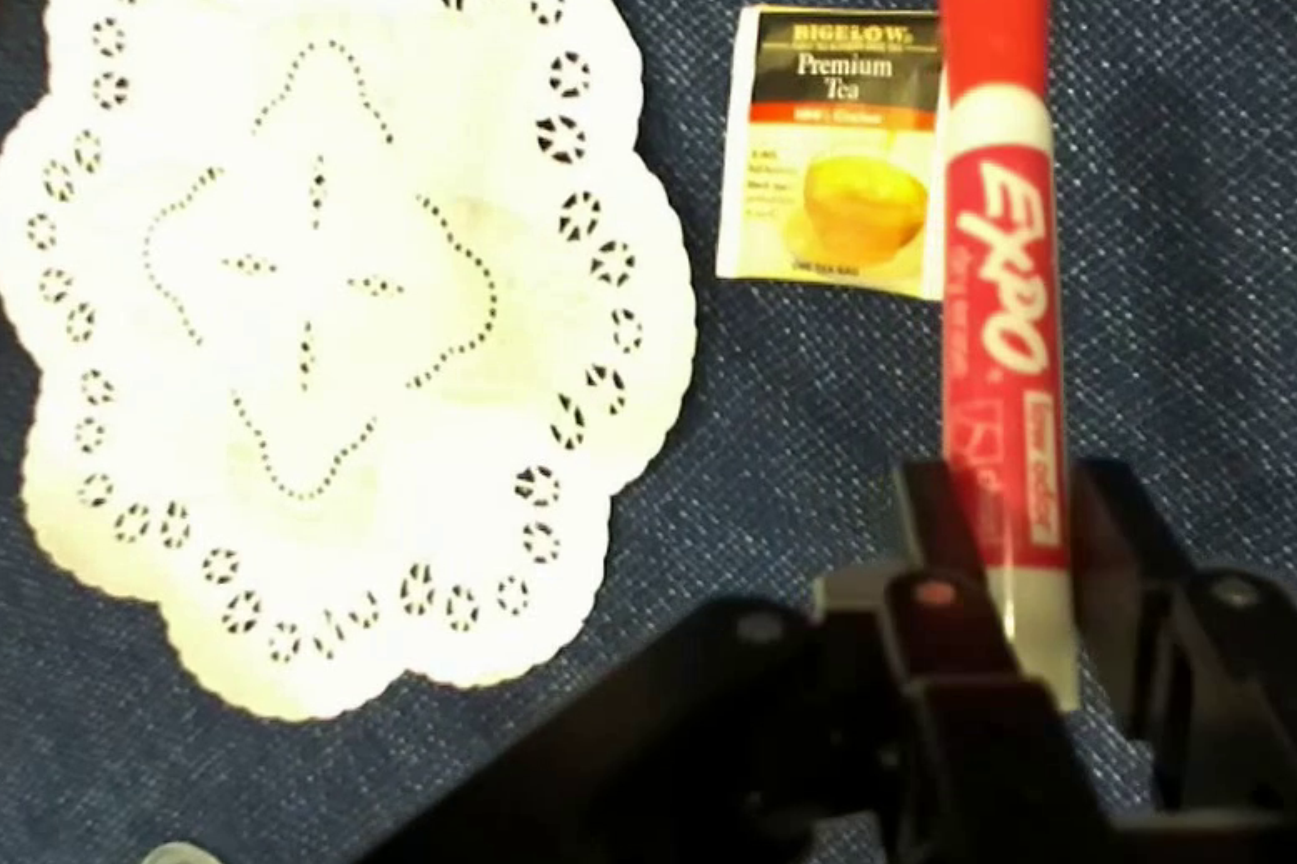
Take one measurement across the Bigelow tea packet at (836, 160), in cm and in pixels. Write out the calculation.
True span ≈ 6.1 cm
Endpoints: (827, 283), (848, 10)
Span in the image = √((848 - 827)² + (283 - 10)²) = 274 px
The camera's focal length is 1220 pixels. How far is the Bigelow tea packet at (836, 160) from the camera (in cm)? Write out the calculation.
Distance = focal length · true span / span in the image = 1220 · 6.1 / 274 = 27.2 cm
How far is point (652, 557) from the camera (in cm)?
30.5
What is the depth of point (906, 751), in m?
0.107
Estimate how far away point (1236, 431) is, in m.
0.253
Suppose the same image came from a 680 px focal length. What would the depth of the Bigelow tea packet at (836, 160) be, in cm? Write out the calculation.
Distance = focal length · true span / span in the image = 680 · 6.1 / 274 = 15.1 cm
